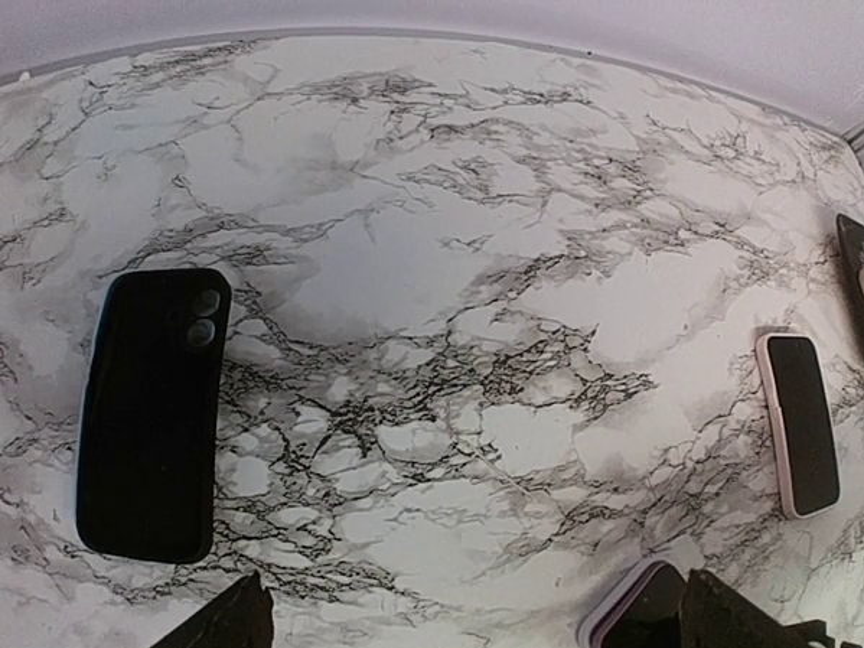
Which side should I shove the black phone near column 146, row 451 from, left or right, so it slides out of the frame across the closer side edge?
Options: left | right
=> right
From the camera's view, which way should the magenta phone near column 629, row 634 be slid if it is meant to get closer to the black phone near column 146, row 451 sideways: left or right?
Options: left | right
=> left
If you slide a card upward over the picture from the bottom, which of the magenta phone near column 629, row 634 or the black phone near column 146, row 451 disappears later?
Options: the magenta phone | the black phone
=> the black phone
